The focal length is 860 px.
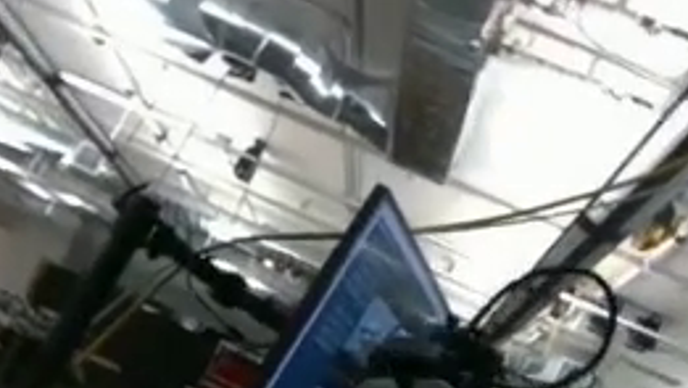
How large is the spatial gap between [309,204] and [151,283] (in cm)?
345.8

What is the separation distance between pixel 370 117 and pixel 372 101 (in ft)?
0.231

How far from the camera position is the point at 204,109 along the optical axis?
4690 millimetres

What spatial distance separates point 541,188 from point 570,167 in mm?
265

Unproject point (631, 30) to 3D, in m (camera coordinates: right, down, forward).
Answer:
(0.979, -0.552, 2.982)

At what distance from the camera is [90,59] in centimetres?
463.0

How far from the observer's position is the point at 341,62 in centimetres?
378.4

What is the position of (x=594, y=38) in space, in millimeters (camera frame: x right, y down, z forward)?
(879, -541, 3071)

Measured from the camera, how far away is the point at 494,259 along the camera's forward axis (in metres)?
4.430

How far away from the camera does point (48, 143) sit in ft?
16.296

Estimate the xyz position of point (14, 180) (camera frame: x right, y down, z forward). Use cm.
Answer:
(-184.8, -7.0, 476.9)

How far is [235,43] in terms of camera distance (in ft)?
12.181

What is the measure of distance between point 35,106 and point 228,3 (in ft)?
5.763

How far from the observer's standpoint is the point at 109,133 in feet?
15.788

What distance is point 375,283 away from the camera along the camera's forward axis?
122.5 centimetres

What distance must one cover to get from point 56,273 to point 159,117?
103.4 centimetres

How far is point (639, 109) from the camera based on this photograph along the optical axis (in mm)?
3248
